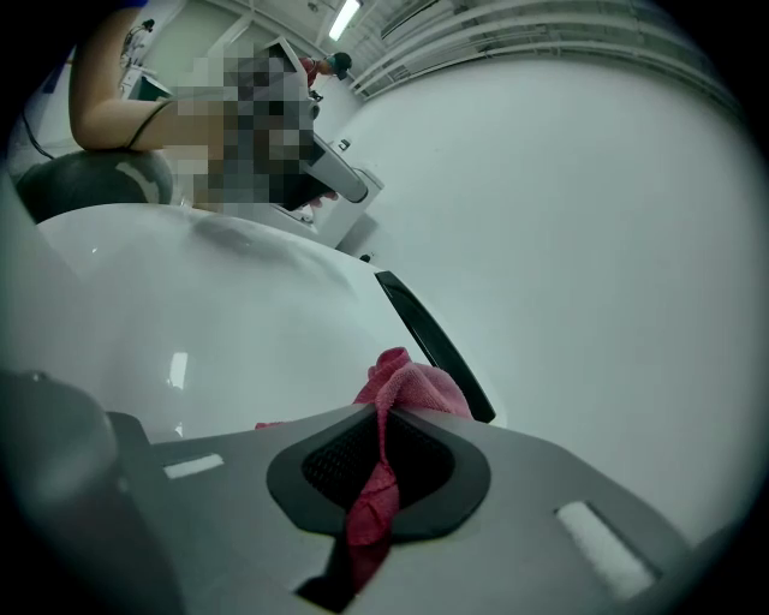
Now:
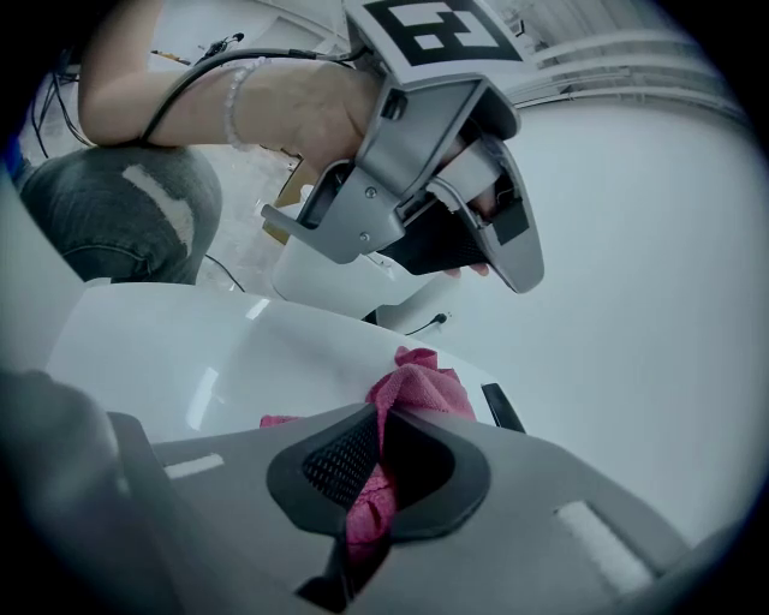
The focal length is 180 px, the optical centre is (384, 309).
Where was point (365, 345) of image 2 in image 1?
[259, 233]
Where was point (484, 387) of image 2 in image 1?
[375, 273]
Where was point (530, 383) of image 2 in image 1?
[441, 287]
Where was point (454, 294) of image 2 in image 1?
[375, 238]
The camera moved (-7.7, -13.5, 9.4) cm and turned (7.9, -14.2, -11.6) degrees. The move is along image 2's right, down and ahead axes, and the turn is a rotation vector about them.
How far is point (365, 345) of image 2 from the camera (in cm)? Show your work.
In image 1: (259, 233)
Lens distortion: too large to triangulate
Depth ~ 16.7 cm
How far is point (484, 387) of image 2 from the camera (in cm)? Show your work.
In image 1: (375, 273)
Lens distortion: too large to triangulate
Depth ~ 24.4 cm
